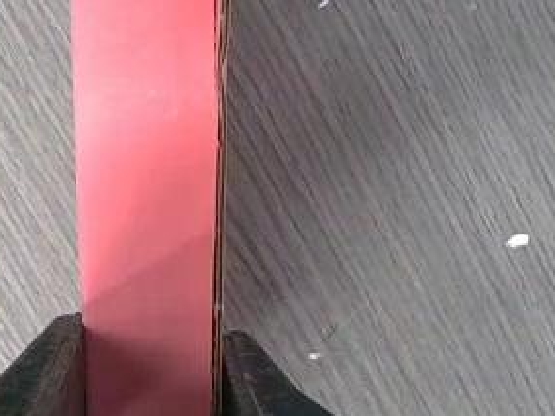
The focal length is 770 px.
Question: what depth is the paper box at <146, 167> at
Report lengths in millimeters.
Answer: 125 millimeters

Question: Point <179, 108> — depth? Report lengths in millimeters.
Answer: 123 millimeters

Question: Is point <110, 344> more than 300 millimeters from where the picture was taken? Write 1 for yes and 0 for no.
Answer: 0

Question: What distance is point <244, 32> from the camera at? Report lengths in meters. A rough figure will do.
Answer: 0.20 meters

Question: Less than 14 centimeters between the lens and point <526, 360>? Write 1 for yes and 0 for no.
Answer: 0

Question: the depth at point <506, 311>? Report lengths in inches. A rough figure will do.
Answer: 9 inches

